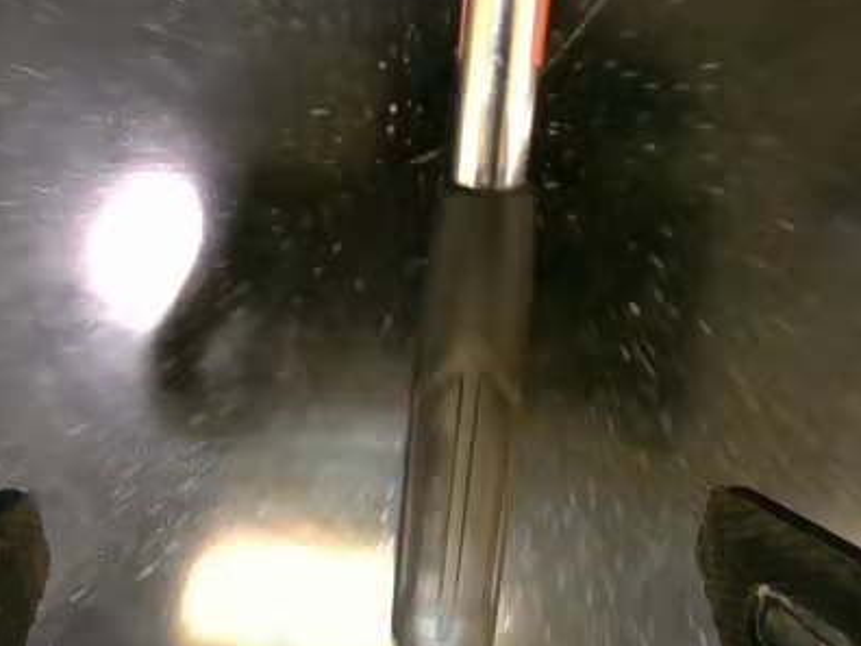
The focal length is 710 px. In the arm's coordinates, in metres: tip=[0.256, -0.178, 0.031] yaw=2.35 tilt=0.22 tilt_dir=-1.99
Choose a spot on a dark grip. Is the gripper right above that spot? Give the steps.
Dark grip: pixel (457, 407)
Where the gripper would land: (387, 420)
Gap right in the image ≈ 0.011 m
Gap up in the image ≈ 0.010 m
Image right, in the arm's axes = (cos(yaw), sin(yaw)) = (cos(2.35), sin(2.35)) = (-0.703, 0.711)
Image up, in the arm's axes = (-sin(yaw), cos(yaw)) = (-0.711, -0.703)
Move = gap right × image right + gap up × image up = 0.011 × (-0.703, 0.711) + 0.010 × (-0.711, -0.703) = (-0.015, 0.001) m
New position = tip + move = (0.256, -0.178) + (-0.015, 0.001) = (0.241, -0.177) m
Distance to move = √((-0.015)² + 0.001²) = 0.015 m
Lined up (within 0.02 m)? 0.015 < 0.02, so yes
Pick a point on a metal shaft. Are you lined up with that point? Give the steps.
Metal shaft: pixel (503, 35)
Where the gripper would land: (387, 420)
Gap right in the image ≈ 0.015 m
Gap up in the image ≈ 0.062 m
Image right, in the arm's axes = (cos(yaw), sin(yaw)) = (cos(2.35), sin(2.35)) = (-0.703, 0.711)
Image up, in the arm's axes = (-sin(yaw), cos(yaw)) = (-0.711, -0.703)
Move = gap right × image right + gap up × image up = 0.015 × (-0.703, 0.711) + 0.062 × (-0.711, -0.703) = (-0.055, -0.033) m
New position = tip + move = (0.256, -0.178) + (-0.055, -0.033) = (0.201, -0.211) m
Distance to move = √((-0.055)² + (-0.033)²) = 0.064 m
Lined up (within 0.02 m)? 0.064 ≥ 0.02, so no
